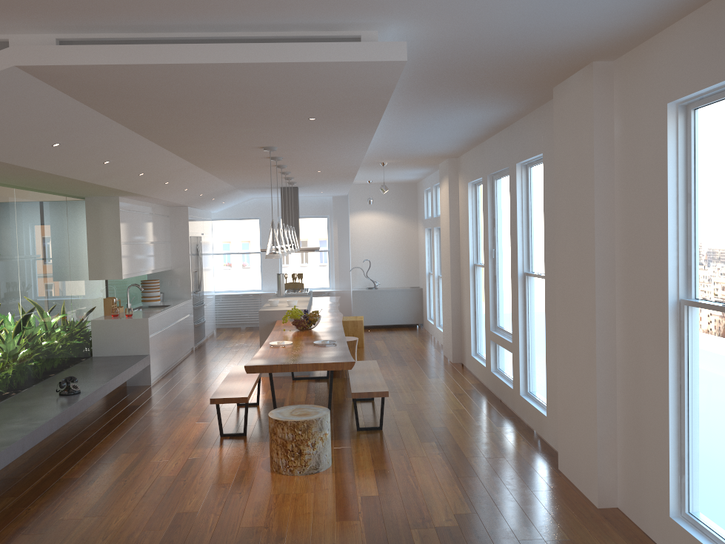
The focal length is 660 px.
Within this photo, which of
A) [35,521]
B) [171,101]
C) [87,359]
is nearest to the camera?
[171,101]

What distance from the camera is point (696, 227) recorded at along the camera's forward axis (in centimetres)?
328

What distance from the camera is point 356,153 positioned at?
21.0 feet

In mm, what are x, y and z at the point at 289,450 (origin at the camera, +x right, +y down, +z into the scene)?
(-522, 1287, 4735)

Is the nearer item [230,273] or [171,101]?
[171,101]

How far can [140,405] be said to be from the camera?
693cm

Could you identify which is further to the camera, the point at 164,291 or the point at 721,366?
the point at 164,291

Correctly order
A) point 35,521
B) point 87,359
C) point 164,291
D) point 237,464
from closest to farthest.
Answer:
point 35,521 < point 237,464 < point 87,359 < point 164,291

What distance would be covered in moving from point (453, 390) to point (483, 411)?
89 cm

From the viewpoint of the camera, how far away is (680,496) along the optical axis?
3.40m

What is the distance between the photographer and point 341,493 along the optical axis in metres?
4.39

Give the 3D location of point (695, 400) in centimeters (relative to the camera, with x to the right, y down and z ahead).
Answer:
(166, 64, 328)

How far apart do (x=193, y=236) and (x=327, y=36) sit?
7.79 meters

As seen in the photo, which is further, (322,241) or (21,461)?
(322,241)

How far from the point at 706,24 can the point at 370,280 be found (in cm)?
980

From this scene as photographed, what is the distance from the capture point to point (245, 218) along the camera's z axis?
12987 millimetres

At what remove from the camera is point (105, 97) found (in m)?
3.69

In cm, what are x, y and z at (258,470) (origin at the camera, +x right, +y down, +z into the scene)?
(-77, 147, 488)

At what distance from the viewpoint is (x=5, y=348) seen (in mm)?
5788

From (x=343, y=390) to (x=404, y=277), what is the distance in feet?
17.9

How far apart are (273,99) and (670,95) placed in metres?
2.15

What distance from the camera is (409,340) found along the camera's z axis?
10742 millimetres

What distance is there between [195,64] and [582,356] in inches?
114
